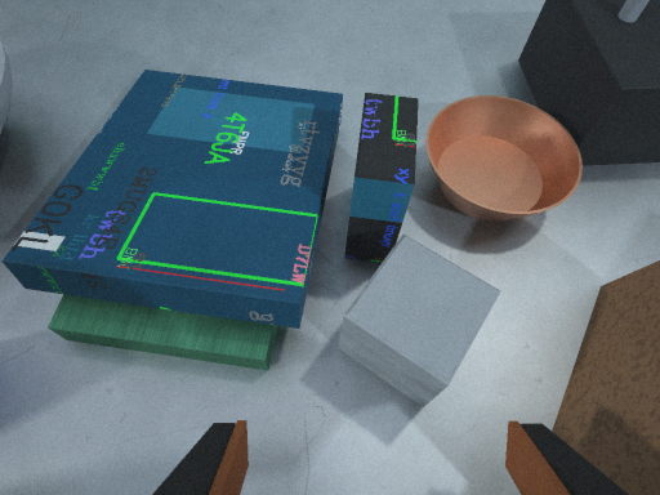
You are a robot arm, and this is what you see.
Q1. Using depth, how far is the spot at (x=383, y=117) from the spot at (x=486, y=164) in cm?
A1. 7.2

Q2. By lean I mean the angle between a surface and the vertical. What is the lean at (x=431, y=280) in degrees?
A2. 90

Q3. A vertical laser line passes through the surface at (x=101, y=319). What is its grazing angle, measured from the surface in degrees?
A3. 90

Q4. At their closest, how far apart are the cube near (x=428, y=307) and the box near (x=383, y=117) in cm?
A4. 0.6

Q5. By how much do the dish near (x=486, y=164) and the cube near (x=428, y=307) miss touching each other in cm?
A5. 3.4

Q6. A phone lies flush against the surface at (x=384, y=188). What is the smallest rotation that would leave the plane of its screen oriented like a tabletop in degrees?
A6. 90

